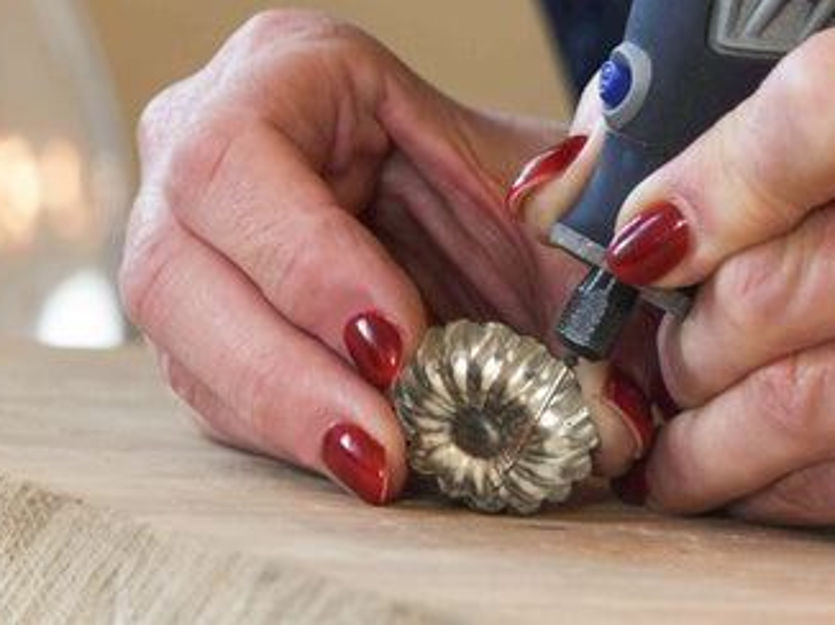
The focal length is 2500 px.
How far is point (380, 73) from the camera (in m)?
0.455
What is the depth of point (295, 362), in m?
0.404
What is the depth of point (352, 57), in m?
0.453
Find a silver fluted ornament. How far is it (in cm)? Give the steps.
Position in the image: (493, 418)
Edges: (413, 359), (580, 480)
Size in pixels = sqrt((580 - 413)**2 + (480 - 359)**2) = 206 px
Real size ~ 3.2 cm
Depth = focal length * real size / size in pixels = 2500 * 3.2 / 206 = 38.8 cm
